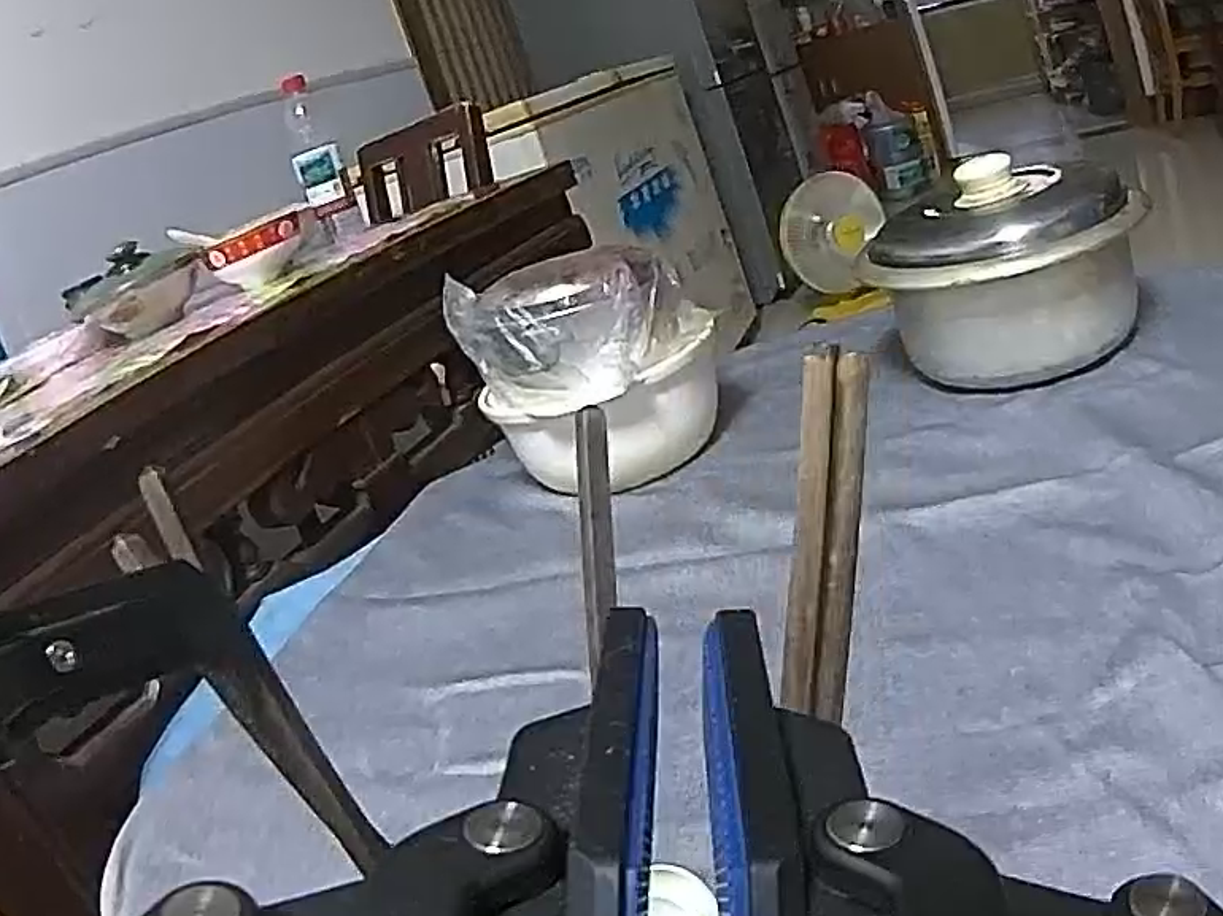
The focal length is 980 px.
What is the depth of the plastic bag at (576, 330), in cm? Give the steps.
Actual span ≈ 16.4 cm
Edges: (469, 355), (694, 304)
Span in the image = √((694 - 469)² + (355 - 304)²) = 231 px
Depth = focal length · actual span / span in the image = 980 · 16.4 / 231 = 69.6 cm
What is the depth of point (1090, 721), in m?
0.329
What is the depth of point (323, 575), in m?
0.694
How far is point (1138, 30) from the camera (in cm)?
401.0
